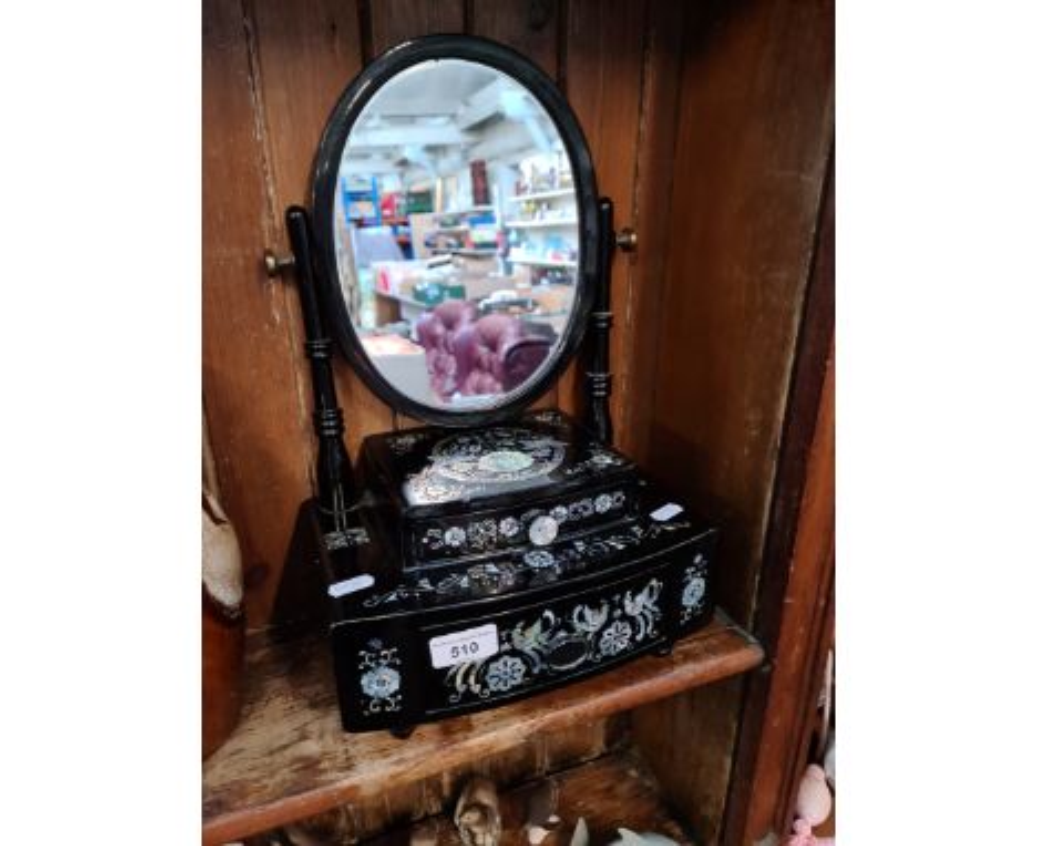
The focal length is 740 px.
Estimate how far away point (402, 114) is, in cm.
44.8
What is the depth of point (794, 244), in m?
0.41
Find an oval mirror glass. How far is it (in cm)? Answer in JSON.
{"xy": [459, 240], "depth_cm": 48.1}
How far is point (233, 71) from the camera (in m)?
0.42
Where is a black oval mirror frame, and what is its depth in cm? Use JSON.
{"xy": [326, 218], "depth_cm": 44.1}
